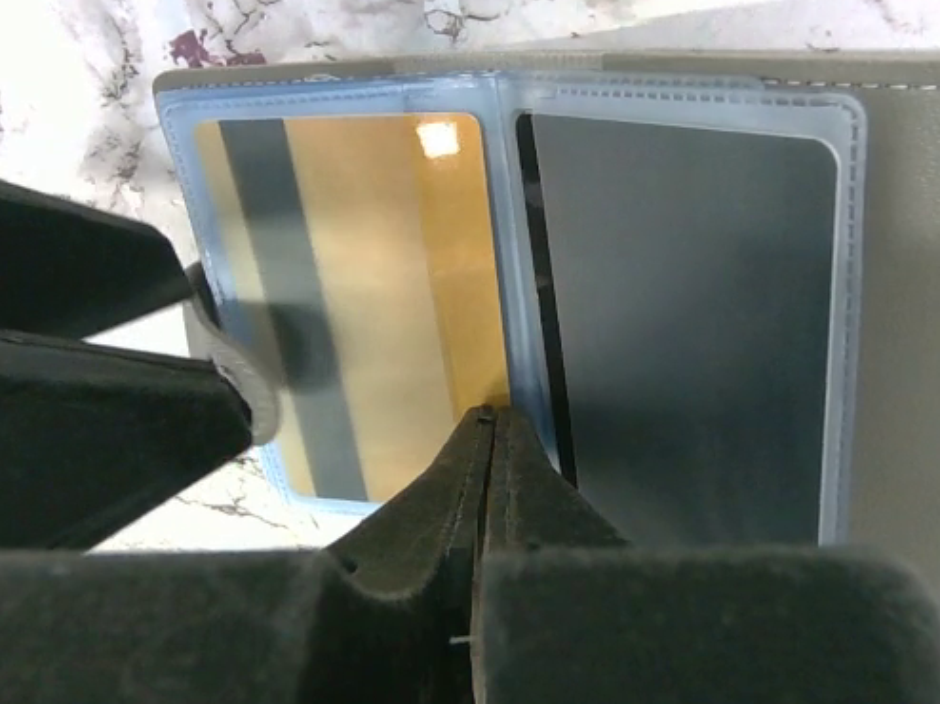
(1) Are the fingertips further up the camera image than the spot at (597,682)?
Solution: Yes.
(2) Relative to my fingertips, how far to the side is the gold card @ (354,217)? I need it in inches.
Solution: From here, 1.0 in to the left.
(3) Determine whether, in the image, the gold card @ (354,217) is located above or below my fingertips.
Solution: The gold card @ (354,217) appears above the fingertips in the image.
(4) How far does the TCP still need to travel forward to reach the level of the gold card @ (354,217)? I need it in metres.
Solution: 0.019 m forward.
